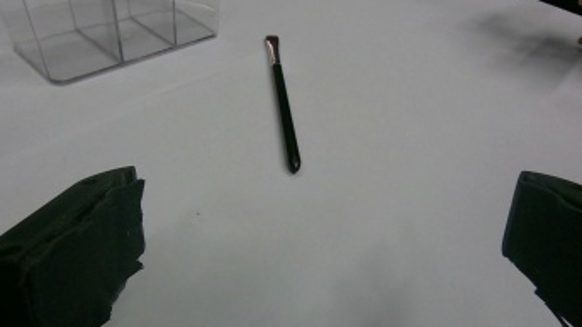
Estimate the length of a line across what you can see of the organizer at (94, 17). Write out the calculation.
True size ≈ 13.1 cm
Edge pixels: (5, 24), (216, 24)
Size in the image = 216 - 5 = 211 px
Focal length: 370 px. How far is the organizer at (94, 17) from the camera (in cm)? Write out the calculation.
Distance = focal length × true size / size in the image = 370 × 13.1 / 211 = 23.0 cm
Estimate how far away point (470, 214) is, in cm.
19.7
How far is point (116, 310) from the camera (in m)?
0.13
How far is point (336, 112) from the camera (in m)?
0.24
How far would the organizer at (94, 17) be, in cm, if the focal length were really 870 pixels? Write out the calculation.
Distance = focal length × true size / size in the image = 870 × 13.1 / 211 = 54.0 cm
